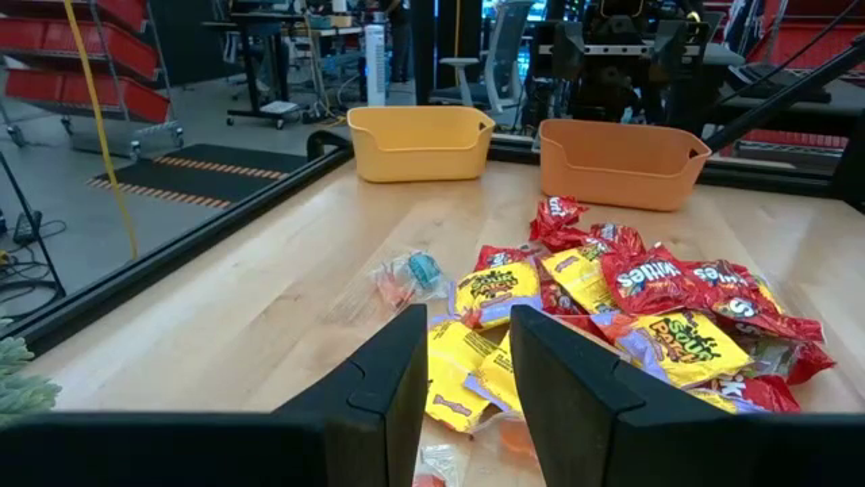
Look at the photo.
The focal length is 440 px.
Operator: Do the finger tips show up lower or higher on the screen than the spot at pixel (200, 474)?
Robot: Higher.
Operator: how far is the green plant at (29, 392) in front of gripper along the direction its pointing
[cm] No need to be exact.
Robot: Approximately 5 cm.
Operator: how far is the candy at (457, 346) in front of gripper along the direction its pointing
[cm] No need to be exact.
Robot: Approximately 16 cm.
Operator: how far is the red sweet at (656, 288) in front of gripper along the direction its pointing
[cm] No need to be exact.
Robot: Approximately 19 cm.
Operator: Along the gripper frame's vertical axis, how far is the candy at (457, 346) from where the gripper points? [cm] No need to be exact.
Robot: Down 11 cm.
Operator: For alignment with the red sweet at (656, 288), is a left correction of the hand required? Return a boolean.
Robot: False
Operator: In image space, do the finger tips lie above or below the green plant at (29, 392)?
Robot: Above.
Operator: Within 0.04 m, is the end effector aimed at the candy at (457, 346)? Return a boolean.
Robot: False
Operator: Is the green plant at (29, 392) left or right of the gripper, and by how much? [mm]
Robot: Left 172 mm.
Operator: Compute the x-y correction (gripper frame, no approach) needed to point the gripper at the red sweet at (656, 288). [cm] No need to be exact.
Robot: Right 15 cm, then down 8 cm.
